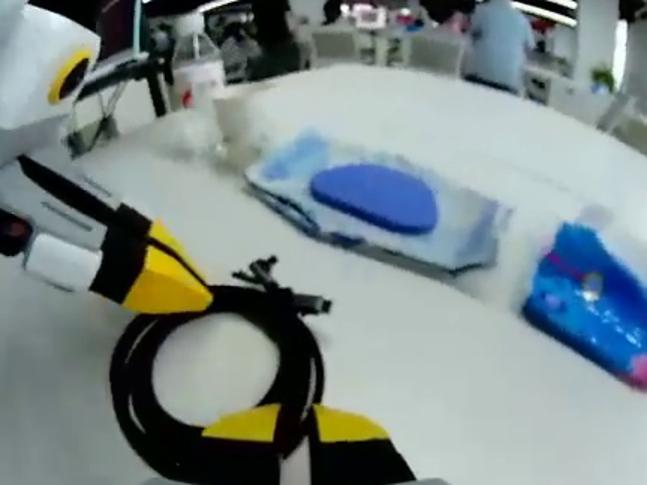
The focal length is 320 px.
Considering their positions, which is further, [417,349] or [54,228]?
[417,349]

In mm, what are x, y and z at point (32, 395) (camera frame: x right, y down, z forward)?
(-176, 91, 114)

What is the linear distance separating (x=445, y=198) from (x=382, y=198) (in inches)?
2.17

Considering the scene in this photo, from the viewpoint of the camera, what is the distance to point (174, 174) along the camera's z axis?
32.8 cm

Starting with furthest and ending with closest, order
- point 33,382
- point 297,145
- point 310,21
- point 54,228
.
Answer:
point 310,21, point 297,145, point 33,382, point 54,228

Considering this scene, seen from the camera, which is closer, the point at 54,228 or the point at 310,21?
the point at 54,228

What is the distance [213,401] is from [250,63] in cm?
406.2

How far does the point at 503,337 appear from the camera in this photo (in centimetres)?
15.4

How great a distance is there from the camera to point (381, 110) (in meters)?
0.48

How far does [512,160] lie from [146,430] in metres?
0.44

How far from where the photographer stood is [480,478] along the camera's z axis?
0.316 feet

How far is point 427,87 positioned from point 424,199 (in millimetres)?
565

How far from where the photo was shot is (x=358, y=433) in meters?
0.08

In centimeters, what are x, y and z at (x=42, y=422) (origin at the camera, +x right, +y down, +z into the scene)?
(-15.6, 9.9, 10.2)

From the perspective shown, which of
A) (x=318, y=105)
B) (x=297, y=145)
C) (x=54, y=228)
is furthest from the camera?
(x=318, y=105)

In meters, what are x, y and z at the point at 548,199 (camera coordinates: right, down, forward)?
(0.239, -0.049, 0.271)

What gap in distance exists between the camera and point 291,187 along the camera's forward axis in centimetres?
26.4

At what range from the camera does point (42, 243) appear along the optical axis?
0.270 ft

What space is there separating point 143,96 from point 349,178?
6.352 feet

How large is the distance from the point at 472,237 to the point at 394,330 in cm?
8.8

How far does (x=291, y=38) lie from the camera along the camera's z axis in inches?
119.03

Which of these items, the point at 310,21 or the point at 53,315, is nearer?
the point at 53,315

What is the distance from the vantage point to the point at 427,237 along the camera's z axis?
212 mm
